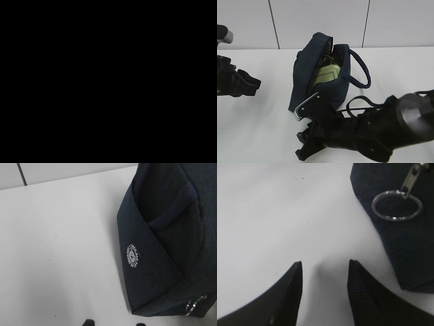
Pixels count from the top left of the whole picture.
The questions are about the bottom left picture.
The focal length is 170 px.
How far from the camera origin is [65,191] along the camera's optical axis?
0.393m

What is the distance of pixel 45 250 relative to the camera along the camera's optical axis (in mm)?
331

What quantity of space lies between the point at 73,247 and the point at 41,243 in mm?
63

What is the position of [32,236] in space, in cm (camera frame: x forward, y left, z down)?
(34.1, 15.1, -1.6)

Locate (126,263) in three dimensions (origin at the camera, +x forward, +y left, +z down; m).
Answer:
(0.291, -0.031, 0.032)

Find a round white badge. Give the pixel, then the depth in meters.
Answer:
[132,255], 0.268 meters

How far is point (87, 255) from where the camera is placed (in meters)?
0.334

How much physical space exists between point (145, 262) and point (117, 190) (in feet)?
0.768

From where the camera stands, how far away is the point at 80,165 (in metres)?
0.435

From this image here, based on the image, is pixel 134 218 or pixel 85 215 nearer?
pixel 134 218

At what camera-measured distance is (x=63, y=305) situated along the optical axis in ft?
0.962

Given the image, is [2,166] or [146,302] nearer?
[146,302]

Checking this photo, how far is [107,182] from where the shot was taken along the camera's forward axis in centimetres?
41.8

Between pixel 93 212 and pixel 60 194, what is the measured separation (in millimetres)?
88

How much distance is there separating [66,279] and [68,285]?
1.2cm

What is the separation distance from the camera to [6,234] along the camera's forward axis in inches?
13.39

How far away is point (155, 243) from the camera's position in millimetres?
216
